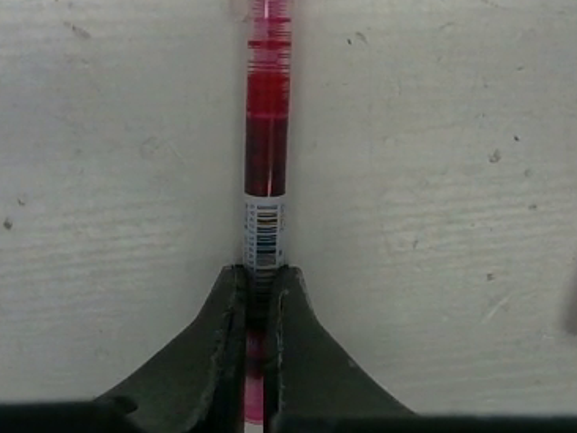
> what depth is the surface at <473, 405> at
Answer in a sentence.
The surface at <473, 405> appears at a camera distance of 16.5 centimetres.
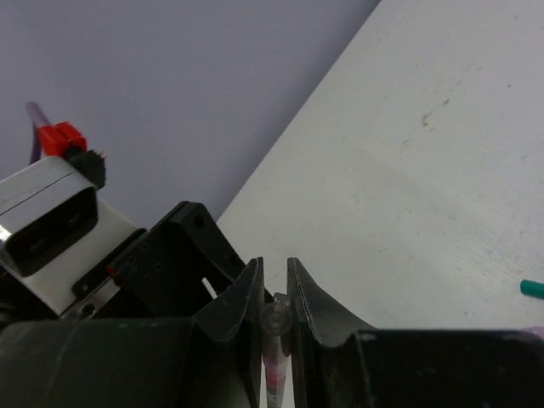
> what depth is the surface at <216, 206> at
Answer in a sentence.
The surface at <216, 206> appears at a camera distance of 77.1 centimetres.
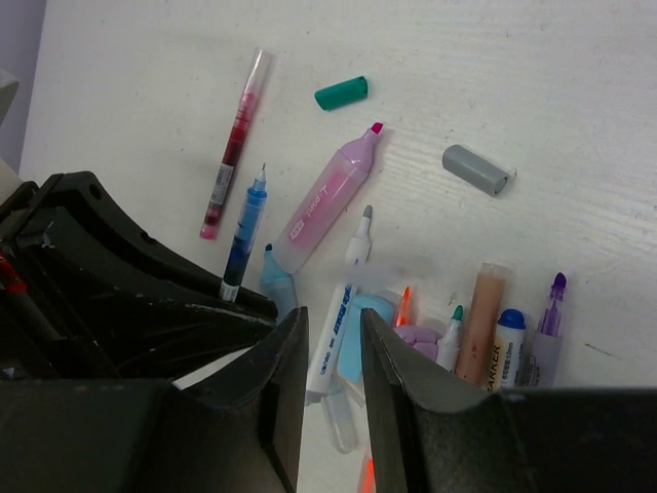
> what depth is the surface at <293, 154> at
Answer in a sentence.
The surface at <293, 154> appears at a camera distance of 26.2 centimetres.
